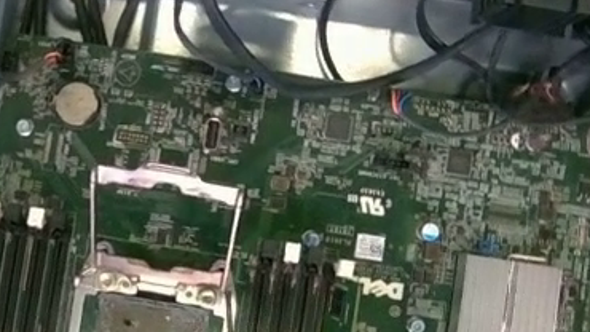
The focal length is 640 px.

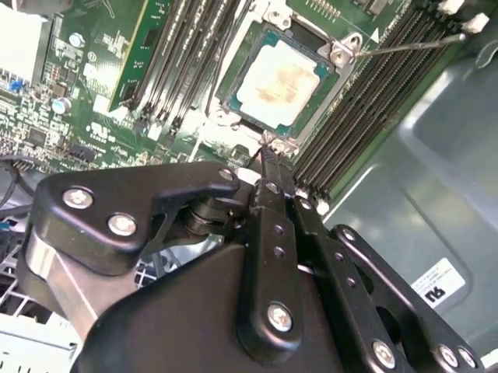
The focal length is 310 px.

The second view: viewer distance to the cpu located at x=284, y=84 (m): 0.195
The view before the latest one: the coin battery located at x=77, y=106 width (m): 0.021
